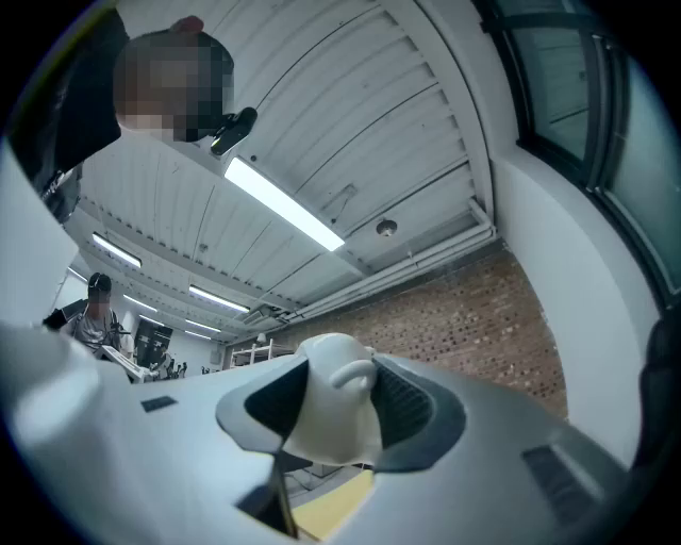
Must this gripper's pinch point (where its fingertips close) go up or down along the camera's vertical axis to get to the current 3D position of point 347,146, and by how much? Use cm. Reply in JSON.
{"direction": "up", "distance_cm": 105.9}

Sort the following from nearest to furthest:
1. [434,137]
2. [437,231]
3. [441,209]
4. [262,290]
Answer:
[434,137] → [441,209] → [437,231] → [262,290]

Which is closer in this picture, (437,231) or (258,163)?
(258,163)

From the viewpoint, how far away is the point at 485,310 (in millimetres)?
1324

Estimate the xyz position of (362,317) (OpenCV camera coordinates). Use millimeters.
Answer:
(300, 667, 2353)

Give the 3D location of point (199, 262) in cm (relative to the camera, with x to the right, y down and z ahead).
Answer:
(-227.3, -17.9, 204.5)

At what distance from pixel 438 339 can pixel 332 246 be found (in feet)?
5.008

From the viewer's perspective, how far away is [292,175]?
4.060 feet

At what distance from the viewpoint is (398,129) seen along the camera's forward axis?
95.2 centimetres

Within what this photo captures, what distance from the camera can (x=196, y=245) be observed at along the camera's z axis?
176.3 cm

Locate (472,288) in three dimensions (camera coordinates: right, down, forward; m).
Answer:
(1.463, 0.172, 1.498)

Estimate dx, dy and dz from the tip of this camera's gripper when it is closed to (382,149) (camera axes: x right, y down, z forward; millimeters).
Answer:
(334, -1066, 987)

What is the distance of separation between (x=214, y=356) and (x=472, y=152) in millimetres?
7230

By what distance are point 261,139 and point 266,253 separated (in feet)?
4.513

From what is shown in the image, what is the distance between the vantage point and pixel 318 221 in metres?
1.293

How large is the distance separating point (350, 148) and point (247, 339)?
16.816ft

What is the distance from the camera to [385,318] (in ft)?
6.853

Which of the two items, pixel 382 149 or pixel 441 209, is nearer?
pixel 382 149

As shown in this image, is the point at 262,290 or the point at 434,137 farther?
the point at 262,290

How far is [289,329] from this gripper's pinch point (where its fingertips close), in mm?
3735

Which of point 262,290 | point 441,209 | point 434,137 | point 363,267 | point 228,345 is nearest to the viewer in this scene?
point 434,137

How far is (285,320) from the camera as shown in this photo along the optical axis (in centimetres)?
308.8

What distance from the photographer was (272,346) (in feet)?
8.253

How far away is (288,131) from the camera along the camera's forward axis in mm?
940

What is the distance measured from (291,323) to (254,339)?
1773mm

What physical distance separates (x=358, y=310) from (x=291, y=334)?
1.814 meters

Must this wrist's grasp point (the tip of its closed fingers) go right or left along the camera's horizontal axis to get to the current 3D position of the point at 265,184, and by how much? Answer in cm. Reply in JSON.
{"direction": "left", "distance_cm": 54.5}
